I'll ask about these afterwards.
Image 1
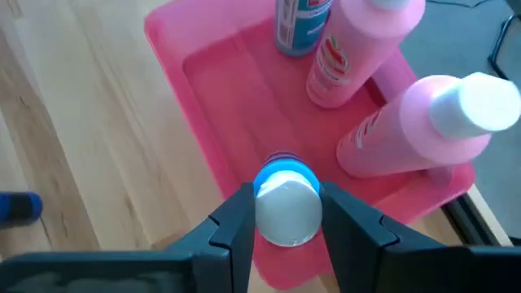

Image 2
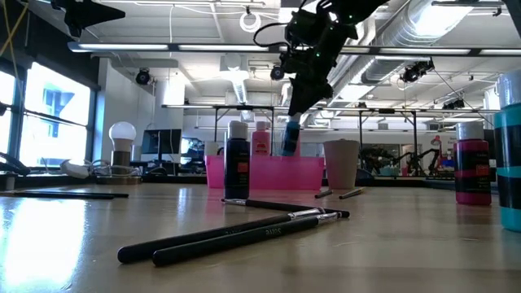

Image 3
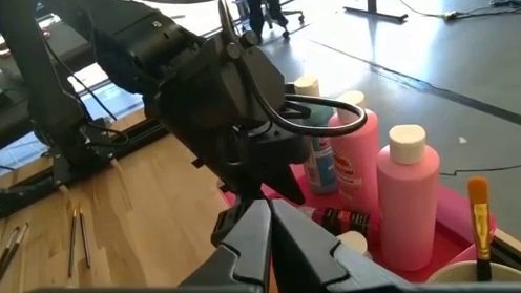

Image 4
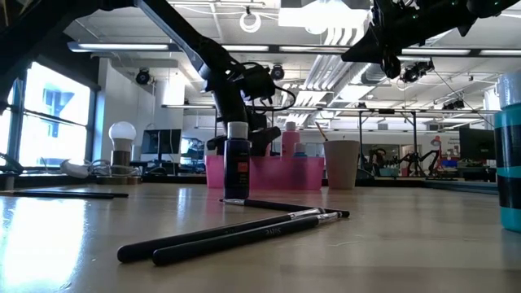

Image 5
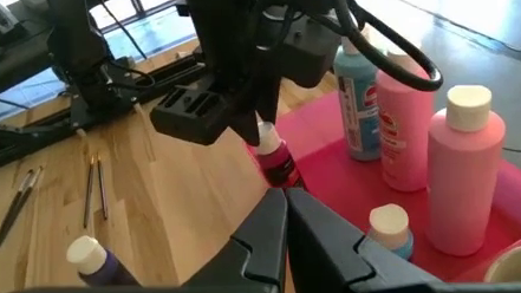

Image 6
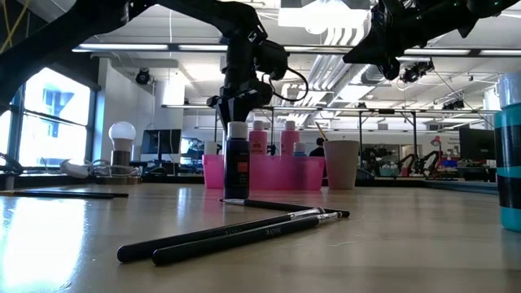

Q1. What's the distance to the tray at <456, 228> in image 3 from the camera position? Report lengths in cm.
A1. 35.6 cm.

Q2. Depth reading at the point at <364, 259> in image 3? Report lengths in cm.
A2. 6.7 cm.

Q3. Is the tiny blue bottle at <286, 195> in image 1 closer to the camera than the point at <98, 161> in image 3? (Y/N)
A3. Y.

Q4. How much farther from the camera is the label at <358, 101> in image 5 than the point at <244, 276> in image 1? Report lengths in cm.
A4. 32.0 cm.

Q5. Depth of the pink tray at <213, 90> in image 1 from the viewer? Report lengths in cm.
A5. 28.4 cm.

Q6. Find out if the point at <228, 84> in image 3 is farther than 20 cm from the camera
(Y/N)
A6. Y.

